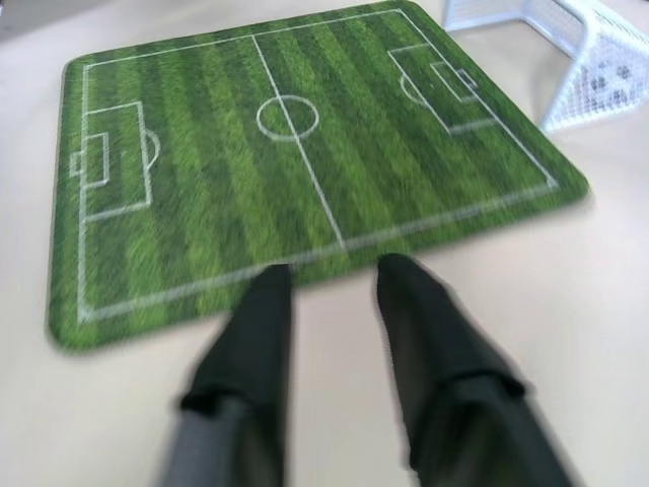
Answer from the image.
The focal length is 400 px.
### Can you tell if the soccer ball at <613, 74> is more than 10 centimeters away from the camera? True or false?
true

### Seen from the camera, which is farther off, the spot at <478, 239> or the spot at <88, 380>?
the spot at <478, 239>

### Tell me the distance from the camera to the spot at <175, 277>.
approx. 15.9 centimeters

### Checking: how far is the spot at <614, 375> from my camera right now?
approx. 13.7 centimeters

